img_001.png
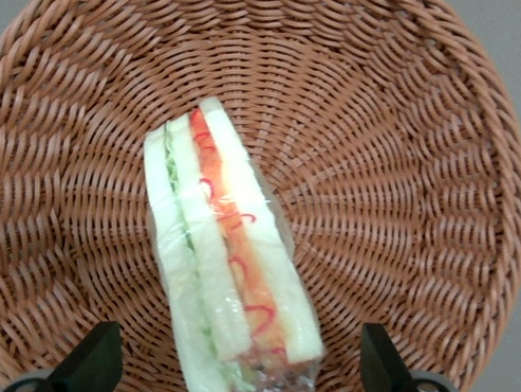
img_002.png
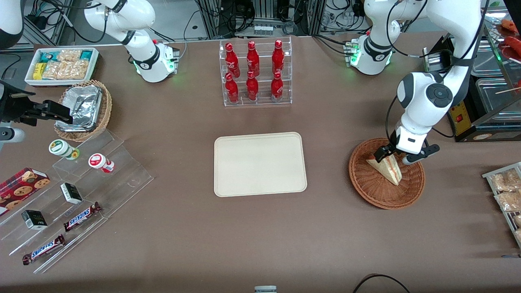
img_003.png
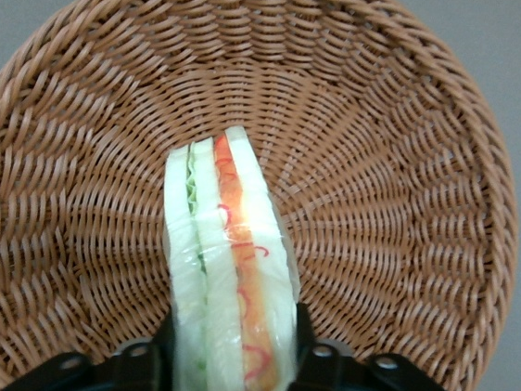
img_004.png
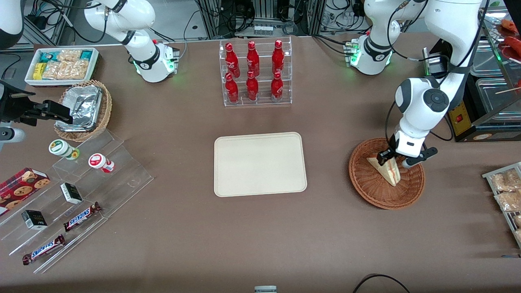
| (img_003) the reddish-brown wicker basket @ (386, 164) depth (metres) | 0.23 |
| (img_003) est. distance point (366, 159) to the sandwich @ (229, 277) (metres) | 0.13 |
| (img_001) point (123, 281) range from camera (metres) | 0.24 |
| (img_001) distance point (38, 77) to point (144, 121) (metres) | 0.06 |
